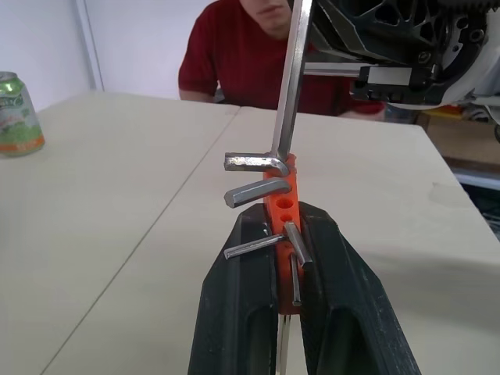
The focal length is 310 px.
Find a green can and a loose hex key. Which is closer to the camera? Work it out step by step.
Green can: at (16, 115), depth ~ 42.0 cm
Loose hex key: at (291, 86), depth ~ 7.3 cm
Compare the depths: 7.3 < 42.0
Answer: loose hex key
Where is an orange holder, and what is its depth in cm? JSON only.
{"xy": [283, 209], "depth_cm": 7.8}
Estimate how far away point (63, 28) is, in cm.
80.7
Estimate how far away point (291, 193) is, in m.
0.080
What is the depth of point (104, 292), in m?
0.263
